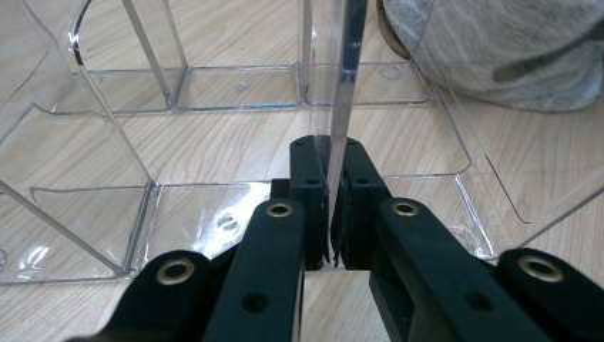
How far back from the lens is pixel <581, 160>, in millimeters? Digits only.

167

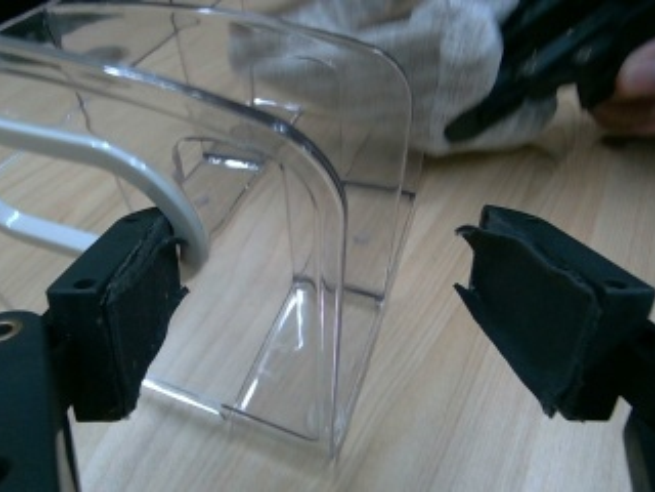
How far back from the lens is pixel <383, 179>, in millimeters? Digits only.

285

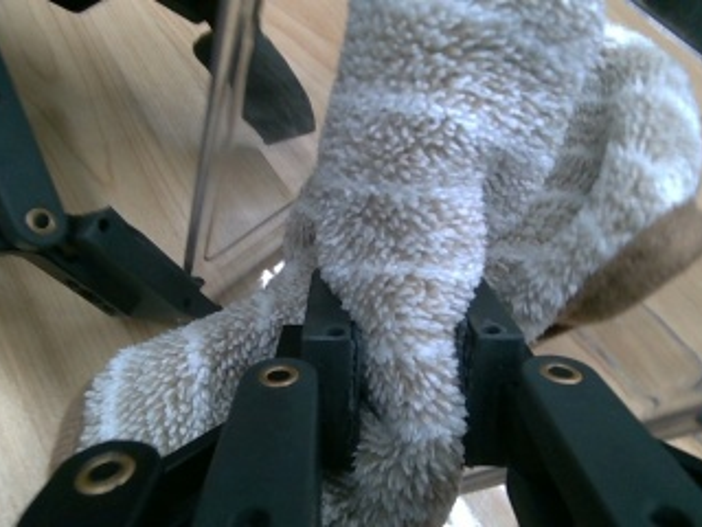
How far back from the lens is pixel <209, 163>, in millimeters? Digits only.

168

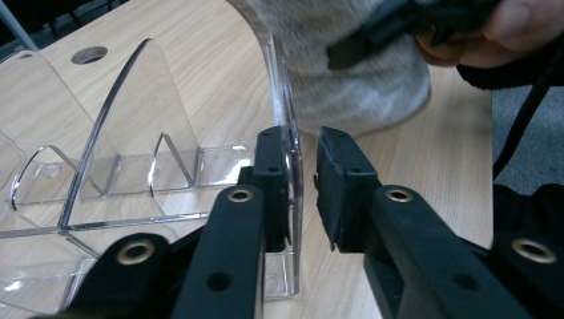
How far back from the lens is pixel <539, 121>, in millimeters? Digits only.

1199

